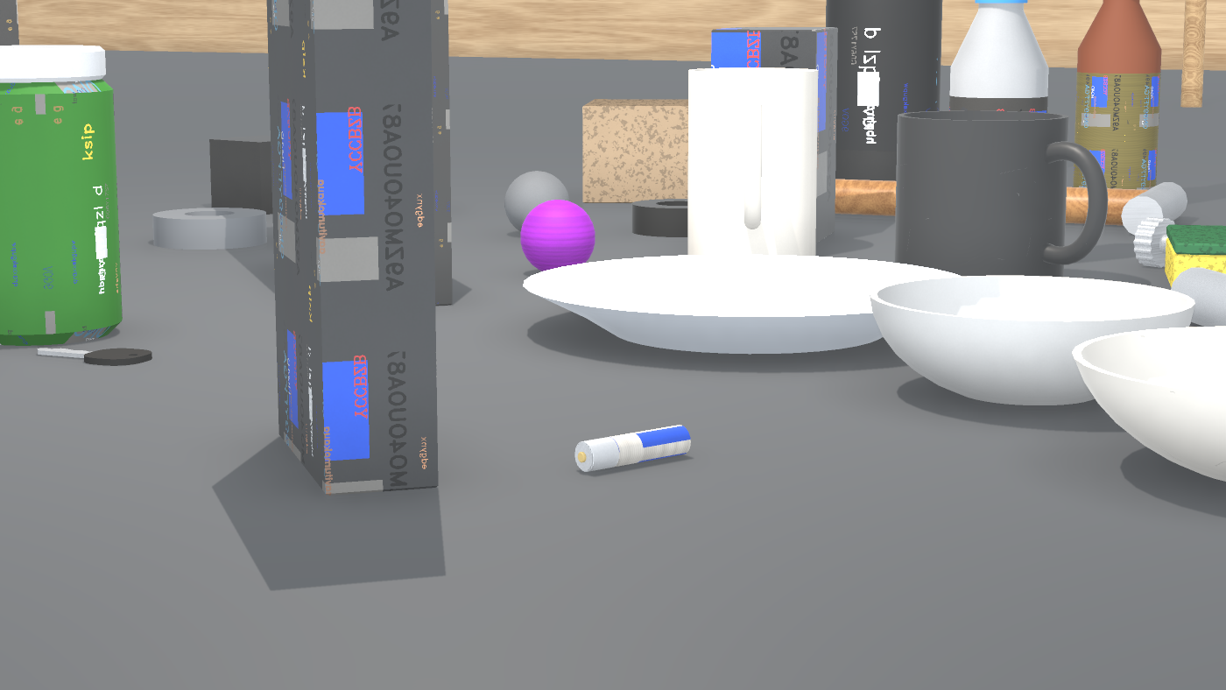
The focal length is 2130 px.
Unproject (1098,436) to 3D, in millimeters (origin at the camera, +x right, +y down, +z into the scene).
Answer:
(177, 33, 778)

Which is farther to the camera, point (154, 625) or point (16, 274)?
point (16, 274)

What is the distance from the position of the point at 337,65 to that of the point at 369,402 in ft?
0.36

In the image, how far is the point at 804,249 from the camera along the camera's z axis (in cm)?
127.8

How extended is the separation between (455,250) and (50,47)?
394 millimetres

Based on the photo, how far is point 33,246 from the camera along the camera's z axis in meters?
0.96

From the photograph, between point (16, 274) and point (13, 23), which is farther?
point (13, 23)

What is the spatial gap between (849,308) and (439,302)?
0.694ft

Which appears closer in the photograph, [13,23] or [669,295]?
[669,295]

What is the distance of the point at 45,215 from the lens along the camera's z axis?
96.5cm

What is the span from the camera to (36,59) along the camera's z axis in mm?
955

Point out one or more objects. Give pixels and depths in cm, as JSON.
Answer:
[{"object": "ball", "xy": [557, 235], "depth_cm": 119.1}]

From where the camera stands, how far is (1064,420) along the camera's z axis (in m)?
0.81

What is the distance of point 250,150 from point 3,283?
57.5 centimetres

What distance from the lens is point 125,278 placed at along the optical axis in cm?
120.1

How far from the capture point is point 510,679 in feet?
1.66

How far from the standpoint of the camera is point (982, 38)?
1.23 m

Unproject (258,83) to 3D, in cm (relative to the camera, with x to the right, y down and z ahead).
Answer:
(-60.1, -44.3, 360.9)
